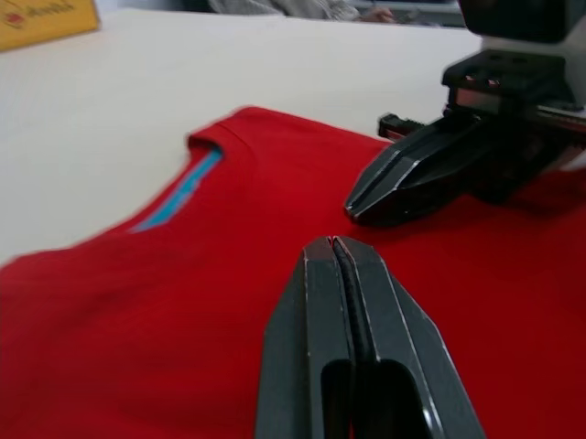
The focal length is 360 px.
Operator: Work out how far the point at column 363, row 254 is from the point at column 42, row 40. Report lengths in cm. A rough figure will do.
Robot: 67 centimetres
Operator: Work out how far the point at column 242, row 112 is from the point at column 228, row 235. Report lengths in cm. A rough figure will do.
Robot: 14 centimetres
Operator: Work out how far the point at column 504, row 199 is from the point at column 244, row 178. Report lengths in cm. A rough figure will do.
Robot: 13 centimetres
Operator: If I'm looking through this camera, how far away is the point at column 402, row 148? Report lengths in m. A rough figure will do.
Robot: 0.15 metres
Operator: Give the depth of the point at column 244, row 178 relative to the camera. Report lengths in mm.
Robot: 199 millimetres
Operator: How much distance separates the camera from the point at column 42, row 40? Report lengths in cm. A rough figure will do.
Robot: 54 centimetres
